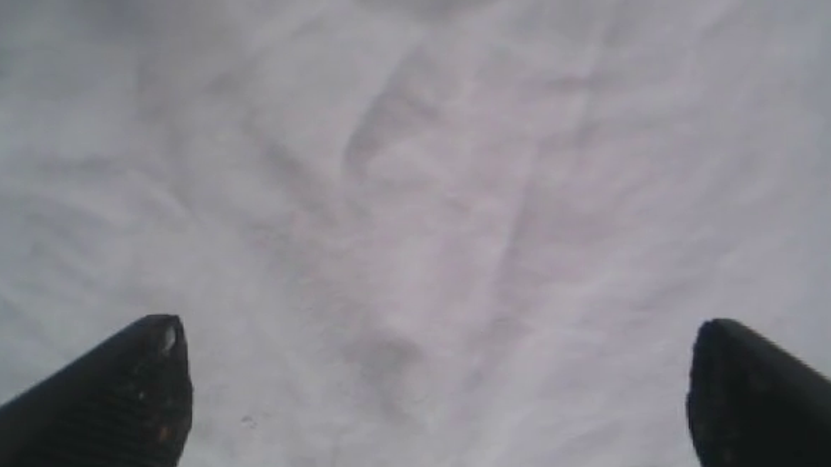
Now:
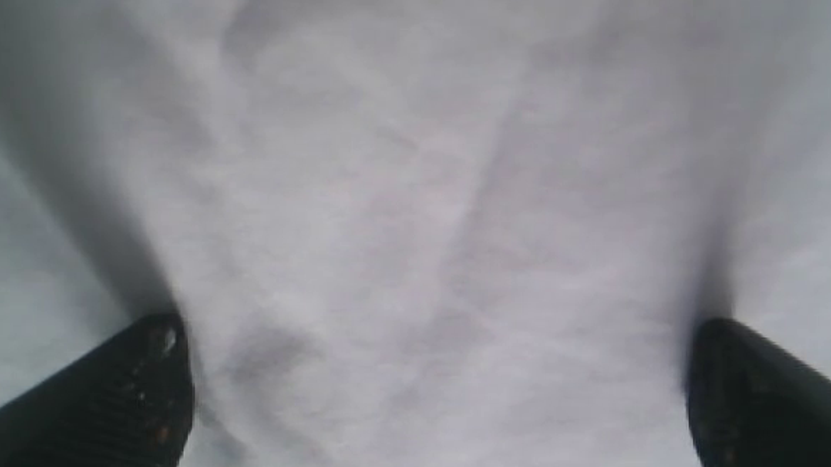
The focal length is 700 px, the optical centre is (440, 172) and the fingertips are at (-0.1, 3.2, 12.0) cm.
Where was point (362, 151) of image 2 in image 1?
[435, 215]
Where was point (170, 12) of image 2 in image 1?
[307, 141]
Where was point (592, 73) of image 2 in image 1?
[580, 153]
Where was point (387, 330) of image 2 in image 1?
[459, 333]
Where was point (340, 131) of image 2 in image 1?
[421, 205]
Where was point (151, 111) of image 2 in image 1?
[299, 206]
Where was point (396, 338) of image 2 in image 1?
[465, 338]
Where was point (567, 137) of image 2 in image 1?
[568, 195]
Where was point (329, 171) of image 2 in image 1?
[415, 230]
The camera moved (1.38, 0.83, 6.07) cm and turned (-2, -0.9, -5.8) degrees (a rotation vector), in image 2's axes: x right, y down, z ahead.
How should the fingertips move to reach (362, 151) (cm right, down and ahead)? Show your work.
In image 1: (435, 215)
Lens distortion: small
Without the rotation = (435, 215) rotated by (2, 0.9, 5.8) degrees = (443, 190)
Parallax in x = 443 − 362 = 81 px
Pixels from centre = 443 − 440 = 3 px
Depth = (focal length × move right − pixels from centre × move ahead) ÷ parallax = (700 × 1.38 − 3 × 6.07) ÷ 81 = (966 − 18.21) ÷ 81 = 947.79 ÷ 81 = 11.7 cm
Right of the camera = (x − centre x) × depth ÷ focal length = (362 − 440) × 11.7 ÷ 700 = -1.3 cm
Down from the camera = (y − centre y) × depth ÷ focal length = (151 − 172) × 11.7 ÷ 700 = -0.4 cm
From the fingertips = (right, down, depth) − fingertips = (-1.3, -0.4, 11.7) − (-0.1, 3.2, 12.0) = (-1.2, -3.6, -0.3) cm
Would the fingertips close on that exact spot? no
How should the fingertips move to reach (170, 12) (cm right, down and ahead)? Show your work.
In image 1: (307, 141)
Lens distortion: small
Without the rotation = (307, 141) rotated by (2, 0.9, 5.8) degrees = (323, 104)
Parallax in x = 323 − 170 = 153 px
Pixels from centre = 323 − 440 = -117 px
Depth = (focal length × move right − pixels from centre × move ahead) ÷ parallax = (700 × 1.38 − (-117) × 6.07) ÷ 153 = (966 − (-710.19)) ÷ 153 = 1676.19 ÷ 153 = 11.0 cm
Right of the camera = (x − centre x) × depth ÷ focal length = (170 − 440) × 11.0 ÷ 700 = -4.2 cm
Down from the camera = (y − centre y) × depth ÷ focal length = (12 − 172) × 11.0 ÷ 700 = -2.5 cm
From the fingertips = (right, down, depth) − fingertips = (-4.2, -2.5, 11.0) − (-0.1, 3.2, 12.0) = (-4.1, -5.7, -1.0) cm
Would the fingertips close on that exact spot? no
